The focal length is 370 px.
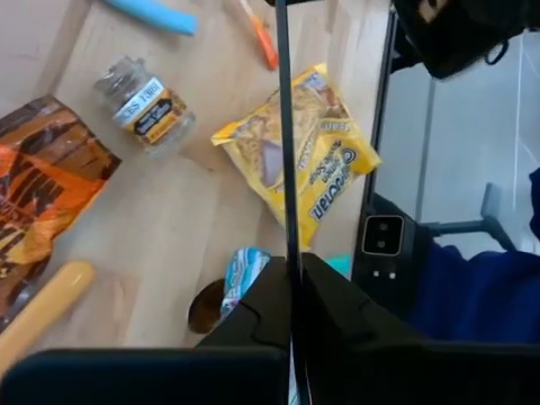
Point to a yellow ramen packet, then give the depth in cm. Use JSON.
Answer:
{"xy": [304, 146], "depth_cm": 29.7}

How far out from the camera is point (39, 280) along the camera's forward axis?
204 mm

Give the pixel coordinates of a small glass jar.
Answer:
(143, 101)

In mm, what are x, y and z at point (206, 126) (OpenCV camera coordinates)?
(-51, -60, 289)

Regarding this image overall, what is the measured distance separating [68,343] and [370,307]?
209mm

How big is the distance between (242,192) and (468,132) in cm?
302.1

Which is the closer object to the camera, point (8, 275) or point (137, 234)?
point (8, 275)

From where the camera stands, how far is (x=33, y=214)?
0.191 m

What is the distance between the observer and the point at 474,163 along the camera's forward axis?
2.892m

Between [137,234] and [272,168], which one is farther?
[272,168]

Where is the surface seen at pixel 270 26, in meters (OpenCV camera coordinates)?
(0.000, -0.167, 0.345)

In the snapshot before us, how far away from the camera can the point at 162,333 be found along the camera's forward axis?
25.2 centimetres

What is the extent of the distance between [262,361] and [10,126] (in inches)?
7.95

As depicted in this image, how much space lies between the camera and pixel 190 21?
266 mm

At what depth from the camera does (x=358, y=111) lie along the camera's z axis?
433mm

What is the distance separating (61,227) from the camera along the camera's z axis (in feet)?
0.663

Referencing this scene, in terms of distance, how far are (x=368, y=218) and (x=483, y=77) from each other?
133.68 inches

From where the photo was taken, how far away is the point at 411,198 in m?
2.226

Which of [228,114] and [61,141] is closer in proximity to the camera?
[61,141]
